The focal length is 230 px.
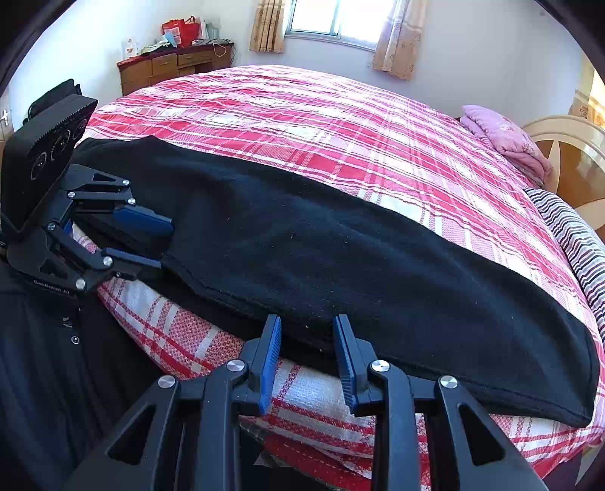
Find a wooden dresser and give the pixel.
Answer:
(174, 68)

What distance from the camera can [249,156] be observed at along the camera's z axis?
27.0cm

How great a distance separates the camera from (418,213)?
0.708ft

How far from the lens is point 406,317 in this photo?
0.12 meters

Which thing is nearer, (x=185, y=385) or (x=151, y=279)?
(x=185, y=385)

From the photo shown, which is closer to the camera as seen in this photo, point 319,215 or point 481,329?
point 481,329

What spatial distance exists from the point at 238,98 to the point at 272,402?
618 millimetres

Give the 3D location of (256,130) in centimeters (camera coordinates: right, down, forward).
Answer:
(-7.9, -21.1, 33.2)

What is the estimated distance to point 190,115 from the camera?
1.214 ft

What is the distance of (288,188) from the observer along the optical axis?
0.20 m

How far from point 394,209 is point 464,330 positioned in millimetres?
138

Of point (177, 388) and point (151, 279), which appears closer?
point (177, 388)

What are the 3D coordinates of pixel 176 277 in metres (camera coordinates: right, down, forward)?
(-0.088, 0.012, 0.143)

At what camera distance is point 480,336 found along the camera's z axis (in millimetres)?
109

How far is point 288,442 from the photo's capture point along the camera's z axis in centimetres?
10.4

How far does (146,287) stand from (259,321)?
0.10 m

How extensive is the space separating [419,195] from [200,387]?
28.4 centimetres

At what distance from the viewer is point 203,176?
0.666 feet
